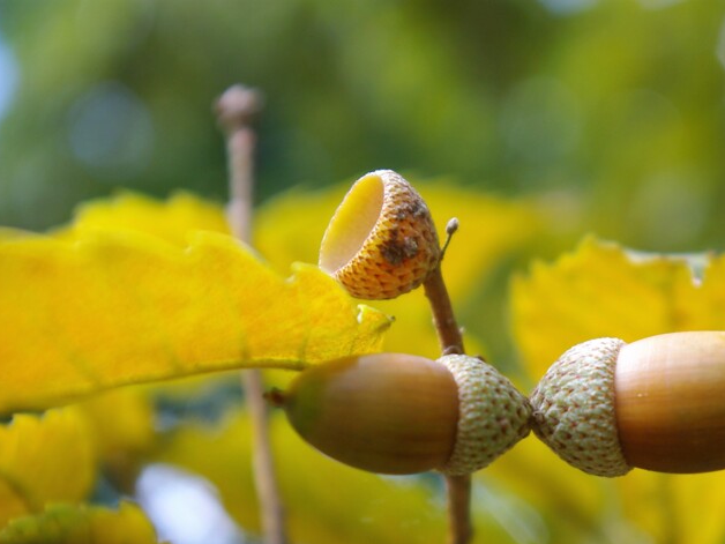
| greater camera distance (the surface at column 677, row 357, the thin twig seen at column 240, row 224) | the thin twig seen at column 240, row 224 |
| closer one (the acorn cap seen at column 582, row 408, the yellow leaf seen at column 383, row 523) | the acorn cap |
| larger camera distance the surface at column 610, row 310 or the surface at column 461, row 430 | the surface at column 610, row 310 |
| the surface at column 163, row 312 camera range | 4.7 inches |
